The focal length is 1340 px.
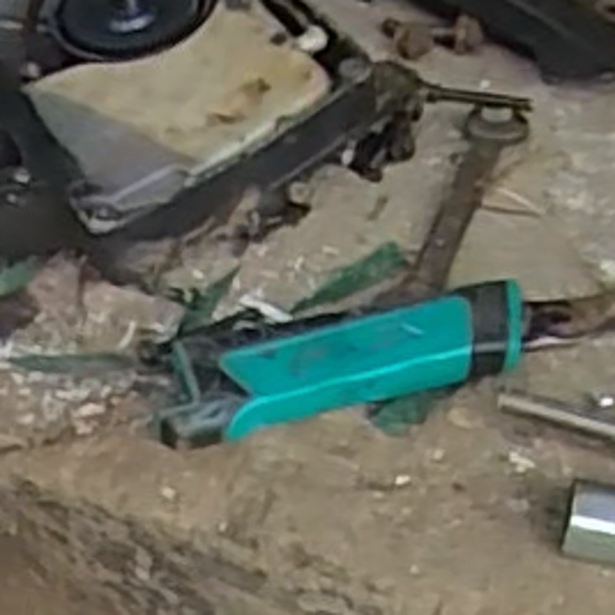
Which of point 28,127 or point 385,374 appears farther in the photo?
point 28,127

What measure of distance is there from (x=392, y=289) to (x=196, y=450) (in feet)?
0.36

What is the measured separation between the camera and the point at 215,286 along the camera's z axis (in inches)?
20.05

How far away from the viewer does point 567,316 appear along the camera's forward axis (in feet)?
1.55

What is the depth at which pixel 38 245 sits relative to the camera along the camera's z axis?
1.695 feet

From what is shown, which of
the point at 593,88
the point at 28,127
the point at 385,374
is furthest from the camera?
the point at 593,88

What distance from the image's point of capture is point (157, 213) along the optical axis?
1.633ft

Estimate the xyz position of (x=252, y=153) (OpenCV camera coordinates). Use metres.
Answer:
(-0.021, -0.057, 0.507)

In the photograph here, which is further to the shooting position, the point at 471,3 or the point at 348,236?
the point at 471,3

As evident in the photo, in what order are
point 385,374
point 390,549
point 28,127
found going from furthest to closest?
point 28,127 > point 385,374 > point 390,549

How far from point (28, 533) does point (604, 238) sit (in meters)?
0.24

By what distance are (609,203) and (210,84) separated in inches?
6.47

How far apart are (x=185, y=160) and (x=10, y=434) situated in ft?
0.39

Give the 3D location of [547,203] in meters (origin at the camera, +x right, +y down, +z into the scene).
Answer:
(0.096, -0.041, 0.538)

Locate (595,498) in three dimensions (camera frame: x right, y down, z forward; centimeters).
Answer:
(8.5, 5.6, 39.1)

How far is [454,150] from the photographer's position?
1.849 feet

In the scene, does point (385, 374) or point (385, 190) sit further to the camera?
point (385, 190)

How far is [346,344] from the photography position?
447 mm

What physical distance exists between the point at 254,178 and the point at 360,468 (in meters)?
0.13

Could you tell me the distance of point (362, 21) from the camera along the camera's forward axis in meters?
0.65

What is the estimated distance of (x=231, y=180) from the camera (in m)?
0.51

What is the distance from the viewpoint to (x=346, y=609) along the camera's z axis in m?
0.40

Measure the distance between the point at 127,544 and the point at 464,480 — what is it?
11.2 centimetres
